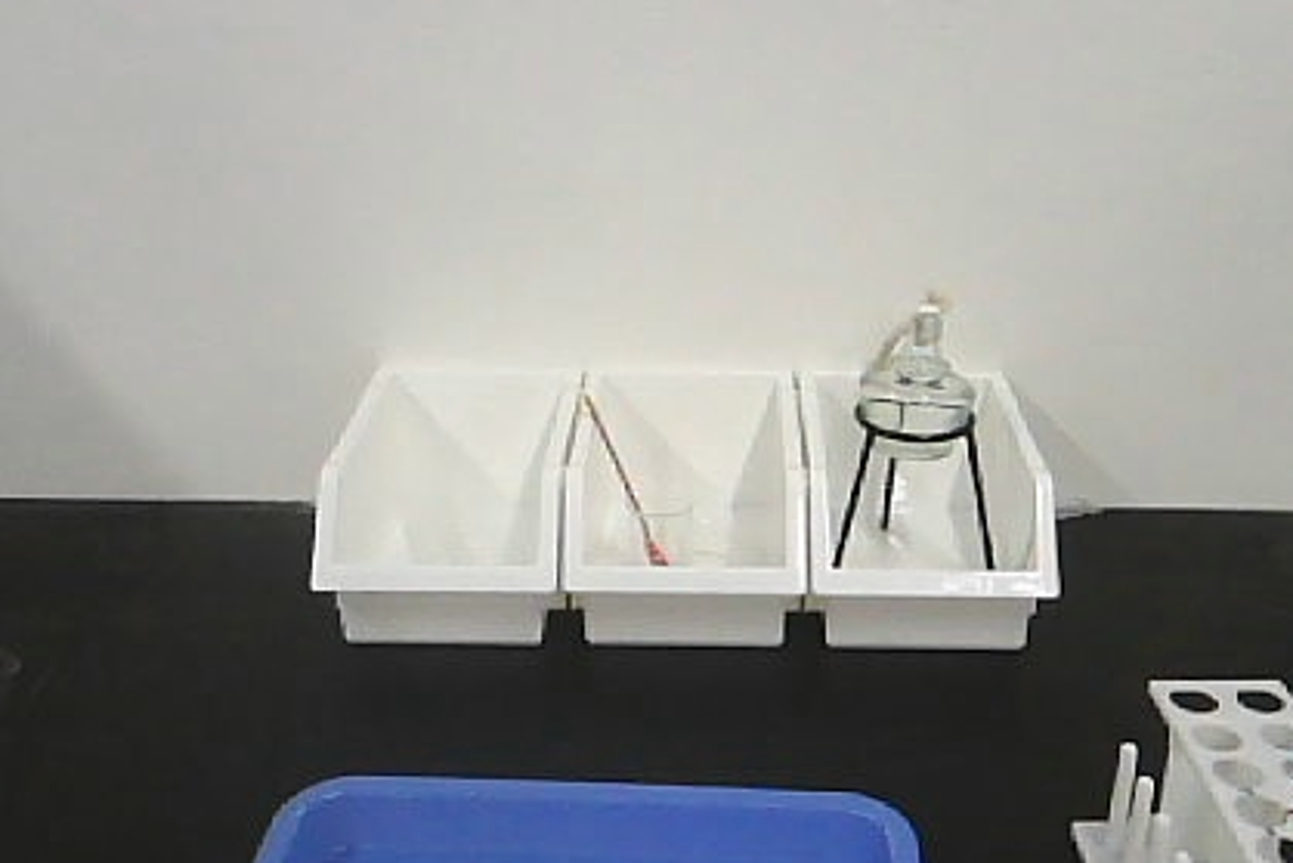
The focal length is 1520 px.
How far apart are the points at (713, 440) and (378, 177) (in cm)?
31.0
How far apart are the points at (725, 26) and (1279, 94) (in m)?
0.388
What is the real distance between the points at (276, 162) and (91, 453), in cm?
28.5
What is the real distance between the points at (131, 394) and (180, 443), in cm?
5.2
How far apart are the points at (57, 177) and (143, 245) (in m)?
0.076
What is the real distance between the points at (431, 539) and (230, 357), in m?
0.205
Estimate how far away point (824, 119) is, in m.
1.061
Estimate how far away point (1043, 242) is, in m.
1.090
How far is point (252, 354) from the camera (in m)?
1.139
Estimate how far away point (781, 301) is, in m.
1.119
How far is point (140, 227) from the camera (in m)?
1.111
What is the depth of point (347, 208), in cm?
108.9
